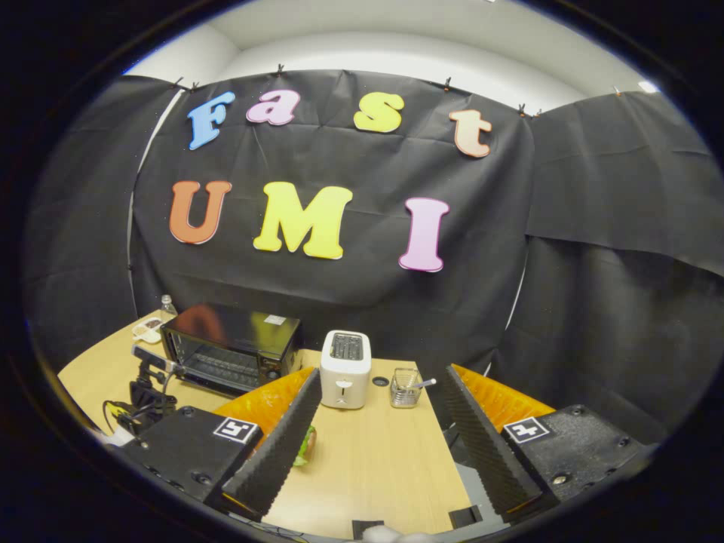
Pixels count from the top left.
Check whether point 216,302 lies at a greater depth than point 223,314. Yes
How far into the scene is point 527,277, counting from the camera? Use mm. 800 mm
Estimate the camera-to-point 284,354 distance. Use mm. 453 mm
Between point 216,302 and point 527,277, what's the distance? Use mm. 1232 mm
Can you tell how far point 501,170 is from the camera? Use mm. 791 mm
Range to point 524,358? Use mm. 710 mm
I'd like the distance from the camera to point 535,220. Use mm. 770 mm
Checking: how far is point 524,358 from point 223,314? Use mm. 1028 mm
